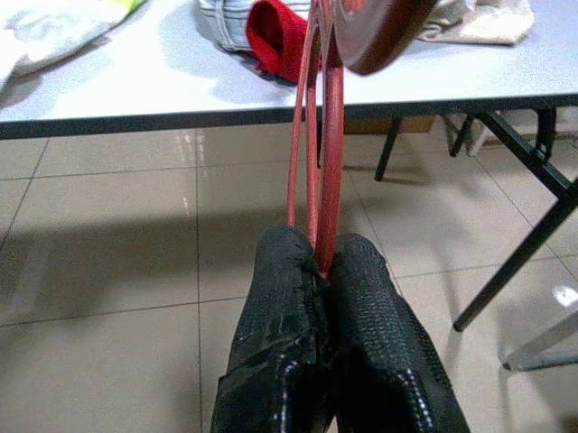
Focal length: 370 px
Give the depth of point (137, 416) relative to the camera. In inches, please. 30.7 inches
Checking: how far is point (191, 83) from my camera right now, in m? 0.325 meters
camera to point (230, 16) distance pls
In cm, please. 33.6 centimeters
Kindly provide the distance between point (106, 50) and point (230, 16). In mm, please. 131 millimeters
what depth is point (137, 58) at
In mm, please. 351 millimeters
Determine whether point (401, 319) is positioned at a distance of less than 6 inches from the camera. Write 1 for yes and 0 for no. 1
